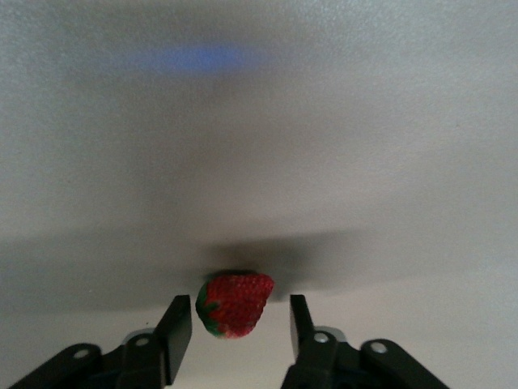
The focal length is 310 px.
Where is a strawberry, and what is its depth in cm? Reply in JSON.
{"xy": [231, 301], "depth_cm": 15.0}
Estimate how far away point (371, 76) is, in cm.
11.7
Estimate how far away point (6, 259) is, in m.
0.152
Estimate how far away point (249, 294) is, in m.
0.153
